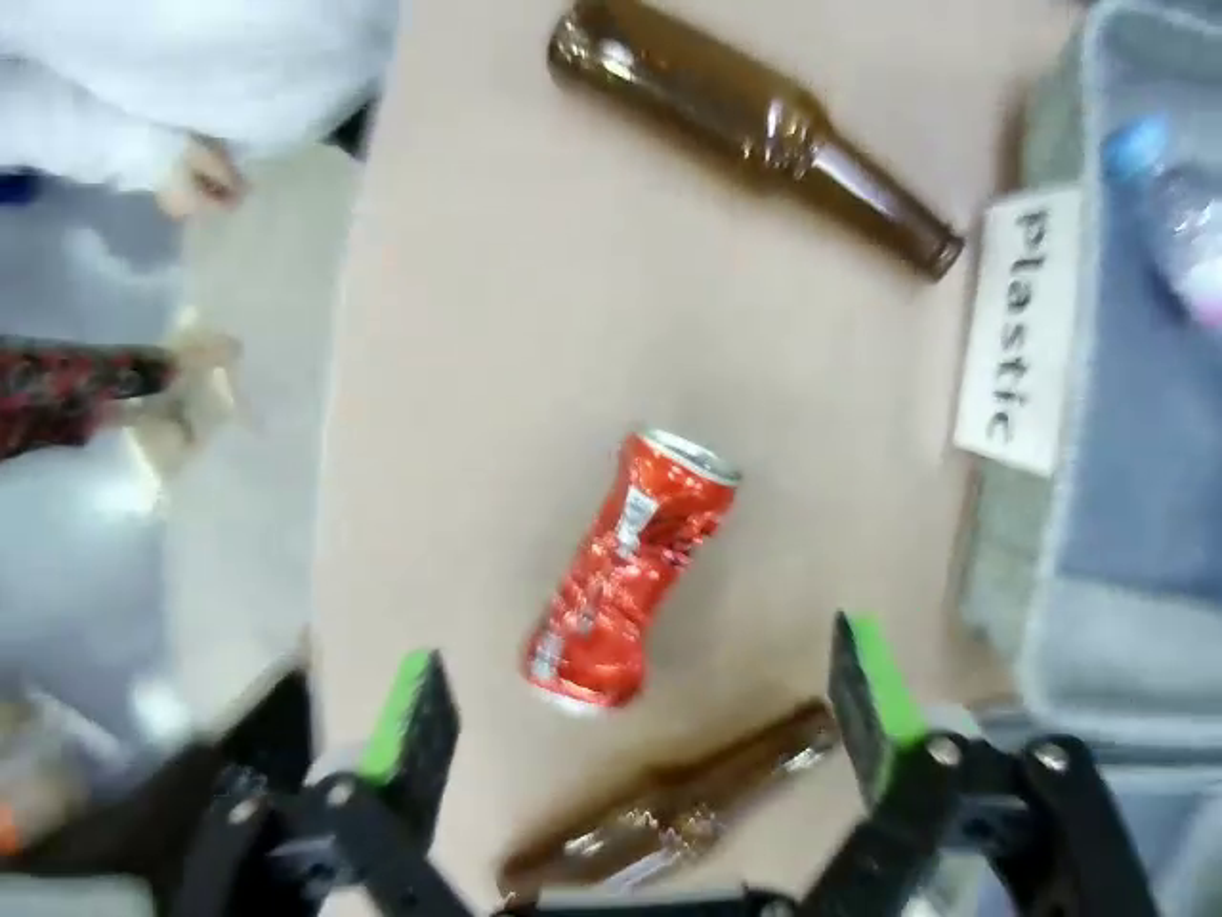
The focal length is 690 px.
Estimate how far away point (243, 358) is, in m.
1.439
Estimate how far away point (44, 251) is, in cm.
156.3
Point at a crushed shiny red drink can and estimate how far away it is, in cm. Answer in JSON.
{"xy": [669, 501], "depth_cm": 26.7}
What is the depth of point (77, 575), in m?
1.592
